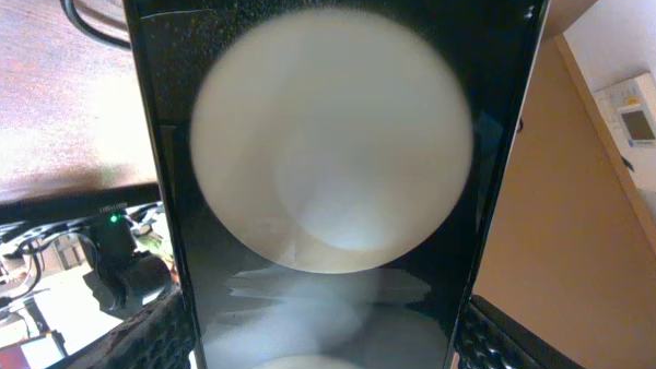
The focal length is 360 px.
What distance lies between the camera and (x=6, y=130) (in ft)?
0.76

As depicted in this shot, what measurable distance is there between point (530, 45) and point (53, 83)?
0.24 m

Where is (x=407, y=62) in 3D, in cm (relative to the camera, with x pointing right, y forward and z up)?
(1.4, 6.4, 2.2)

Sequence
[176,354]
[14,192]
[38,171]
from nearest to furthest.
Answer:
[176,354]
[38,171]
[14,192]

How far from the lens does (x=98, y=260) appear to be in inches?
18.54

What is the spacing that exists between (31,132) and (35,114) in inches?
1.18

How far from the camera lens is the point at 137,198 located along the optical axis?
0.52 meters

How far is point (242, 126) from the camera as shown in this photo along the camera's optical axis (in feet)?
0.23

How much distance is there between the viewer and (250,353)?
9.8 centimetres

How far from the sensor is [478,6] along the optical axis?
0.200ft

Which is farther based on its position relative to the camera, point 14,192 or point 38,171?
point 14,192

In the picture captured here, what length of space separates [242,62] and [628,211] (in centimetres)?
94.2

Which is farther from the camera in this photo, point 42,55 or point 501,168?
point 42,55

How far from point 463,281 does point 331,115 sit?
0.173 feet

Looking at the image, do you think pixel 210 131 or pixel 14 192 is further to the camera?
pixel 14 192

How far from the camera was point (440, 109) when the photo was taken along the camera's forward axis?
68mm

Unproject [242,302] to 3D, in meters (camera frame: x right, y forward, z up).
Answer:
(-0.022, 0.090, -0.030)

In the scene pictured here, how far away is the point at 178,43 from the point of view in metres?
0.06

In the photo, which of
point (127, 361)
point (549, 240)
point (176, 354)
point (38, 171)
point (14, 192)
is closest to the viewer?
point (127, 361)

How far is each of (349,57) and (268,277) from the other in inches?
2.11

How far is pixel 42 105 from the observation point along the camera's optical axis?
219 millimetres

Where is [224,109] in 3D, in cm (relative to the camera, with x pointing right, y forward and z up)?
(-2.0, 6.8, 1.4)
